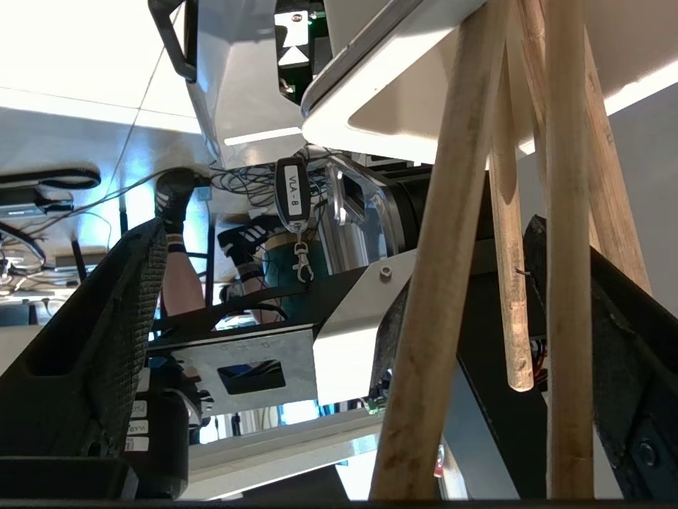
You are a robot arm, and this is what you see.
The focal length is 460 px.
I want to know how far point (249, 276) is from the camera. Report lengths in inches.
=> It's 66.4 inches away.
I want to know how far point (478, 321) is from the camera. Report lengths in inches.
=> It's 13.5 inches away.
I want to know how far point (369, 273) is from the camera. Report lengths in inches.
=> It's 14.5 inches away.
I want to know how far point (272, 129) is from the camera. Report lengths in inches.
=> It's 27.0 inches away.
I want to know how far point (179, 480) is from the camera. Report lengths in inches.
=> It's 13.0 inches away.
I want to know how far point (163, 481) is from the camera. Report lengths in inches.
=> It's 12.6 inches away.
